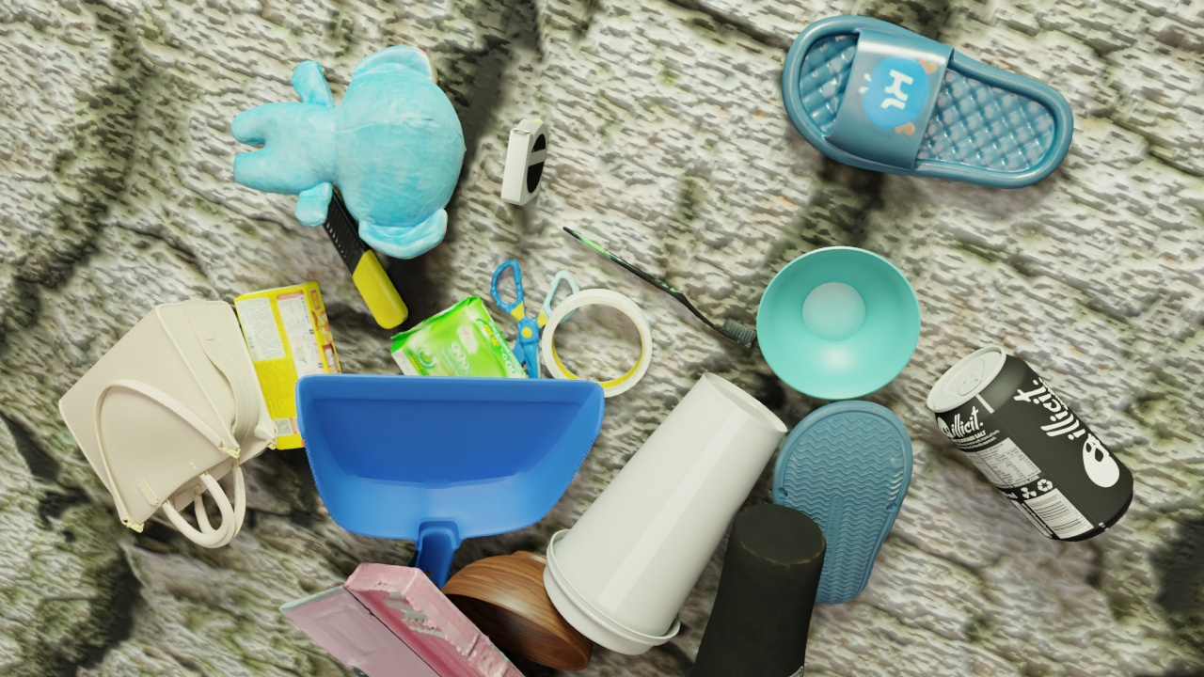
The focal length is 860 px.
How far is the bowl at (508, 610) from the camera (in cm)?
78.8
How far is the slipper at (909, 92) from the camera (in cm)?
62.8
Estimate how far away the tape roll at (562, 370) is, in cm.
73.8
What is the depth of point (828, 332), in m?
0.662
